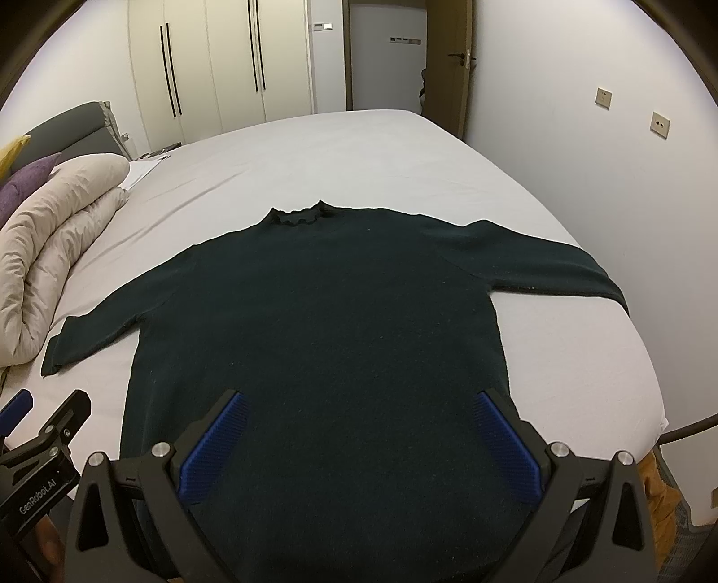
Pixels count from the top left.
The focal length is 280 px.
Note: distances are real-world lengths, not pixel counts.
**Measure the point at (396, 331) to the point at (400, 404), straight line.**
My estimate is 0.080 m.

**Can you estimate how far the point at (274, 86) is from the point at (393, 348)?**
About 2.569 m, straight-line.

**Guess how far the point at (395, 149) is from the lens.**
It's roughly 0.689 m from the lens.

**which is nearer, the point at (351, 533) or the point at (393, 348)**
The point at (351, 533), by the look of it.

**is the point at (396, 331) further away than 0.6 m from cam
Reply YES or NO.**
NO

**The point at (274, 86) is how far from the camera?**
Roughly 1.715 m.

**I'd like to know which is nearer the camera: the point at (387, 257) or the point at (400, 404).**
The point at (400, 404), by the look of it.

